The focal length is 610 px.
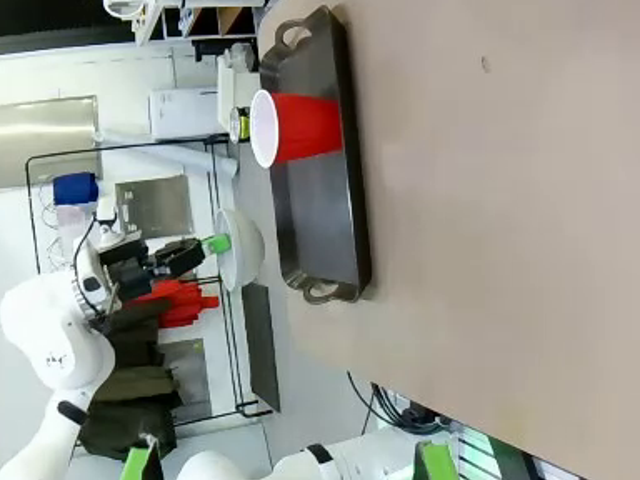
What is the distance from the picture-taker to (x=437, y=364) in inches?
25.75

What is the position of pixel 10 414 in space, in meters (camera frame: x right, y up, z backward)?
(-2.073, -1.140, -3.573)

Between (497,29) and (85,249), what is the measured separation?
594 mm

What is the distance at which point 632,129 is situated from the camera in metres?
0.383

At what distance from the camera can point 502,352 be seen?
1.793 feet

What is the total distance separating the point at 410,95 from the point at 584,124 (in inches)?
9.77

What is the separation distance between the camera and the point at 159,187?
3843 millimetres

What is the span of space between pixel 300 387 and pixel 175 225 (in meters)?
1.334

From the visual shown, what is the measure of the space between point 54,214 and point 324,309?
10.508 feet

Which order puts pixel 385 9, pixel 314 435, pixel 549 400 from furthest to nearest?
pixel 314 435 → pixel 385 9 → pixel 549 400

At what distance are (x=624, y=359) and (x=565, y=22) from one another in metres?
0.257

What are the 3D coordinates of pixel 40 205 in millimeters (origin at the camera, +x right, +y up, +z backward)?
(-1781, 248, -3602)

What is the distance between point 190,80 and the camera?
12.767ft

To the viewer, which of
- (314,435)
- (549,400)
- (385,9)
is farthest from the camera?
(314,435)

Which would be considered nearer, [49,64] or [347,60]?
[347,60]

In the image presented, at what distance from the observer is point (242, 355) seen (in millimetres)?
4284

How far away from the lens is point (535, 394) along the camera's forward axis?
1.657ft

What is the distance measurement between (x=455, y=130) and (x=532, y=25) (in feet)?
0.471

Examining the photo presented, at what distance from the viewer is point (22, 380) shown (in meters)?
3.599

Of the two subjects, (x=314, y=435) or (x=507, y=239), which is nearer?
(x=507, y=239)

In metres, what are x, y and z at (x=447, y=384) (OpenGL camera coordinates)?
(0.140, -0.154, -0.635)

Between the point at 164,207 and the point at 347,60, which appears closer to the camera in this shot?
the point at 347,60

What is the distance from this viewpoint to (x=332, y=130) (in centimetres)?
75.5
